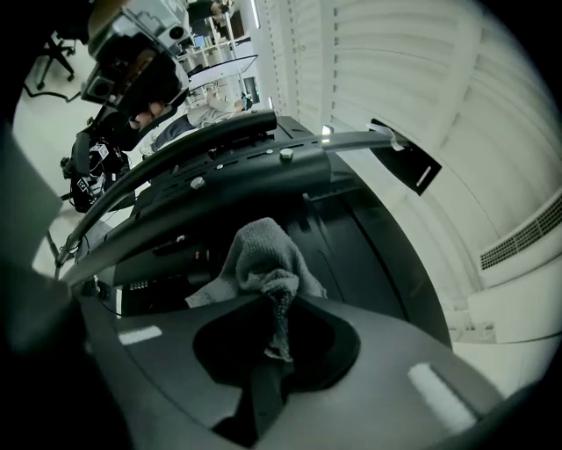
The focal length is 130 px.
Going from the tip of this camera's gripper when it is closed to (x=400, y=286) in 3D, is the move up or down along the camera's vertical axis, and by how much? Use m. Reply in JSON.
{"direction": "down", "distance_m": 0.052}

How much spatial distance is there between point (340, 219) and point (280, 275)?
0.19 metres

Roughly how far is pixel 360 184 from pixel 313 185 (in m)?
0.26

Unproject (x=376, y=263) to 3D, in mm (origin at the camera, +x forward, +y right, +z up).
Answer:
(196, 162, -65)

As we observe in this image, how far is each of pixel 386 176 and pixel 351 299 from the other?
179.6 cm

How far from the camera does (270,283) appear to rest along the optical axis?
3.74 inches

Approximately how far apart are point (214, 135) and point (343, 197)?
1.009 feet

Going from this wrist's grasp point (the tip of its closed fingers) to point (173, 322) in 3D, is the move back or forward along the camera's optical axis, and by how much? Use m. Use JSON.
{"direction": "back", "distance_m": 0.064}

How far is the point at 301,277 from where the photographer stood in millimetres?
109

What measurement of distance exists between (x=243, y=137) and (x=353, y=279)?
1.143 feet

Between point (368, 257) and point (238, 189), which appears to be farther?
point (368, 257)

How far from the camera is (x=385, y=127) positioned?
0.23 m

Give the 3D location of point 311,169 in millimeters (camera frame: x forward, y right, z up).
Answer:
(121, 28, 55)

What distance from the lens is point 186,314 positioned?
0.05 meters

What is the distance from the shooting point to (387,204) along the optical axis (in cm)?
132.4

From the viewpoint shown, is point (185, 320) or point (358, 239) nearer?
point (185, 320)

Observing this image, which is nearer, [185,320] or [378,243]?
[185,320]

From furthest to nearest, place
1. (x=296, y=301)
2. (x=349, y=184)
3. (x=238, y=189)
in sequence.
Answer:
(x=349, y=184), (x=238, y=189), (x=296, y=301)

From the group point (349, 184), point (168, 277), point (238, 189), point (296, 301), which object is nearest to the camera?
point (296, 301)

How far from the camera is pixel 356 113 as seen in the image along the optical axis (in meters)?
1.32

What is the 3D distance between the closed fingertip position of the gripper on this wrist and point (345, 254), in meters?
0.15

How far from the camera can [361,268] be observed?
19.2 cm

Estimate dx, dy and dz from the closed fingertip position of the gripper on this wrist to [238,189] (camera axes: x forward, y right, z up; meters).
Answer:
(0.011, -0.033, 0.087)

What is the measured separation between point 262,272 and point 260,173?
3.48 inches

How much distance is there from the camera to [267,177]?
11.8 centimetres

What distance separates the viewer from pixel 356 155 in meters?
1.69

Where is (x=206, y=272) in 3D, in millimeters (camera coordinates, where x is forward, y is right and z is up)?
(187, -118, -73)
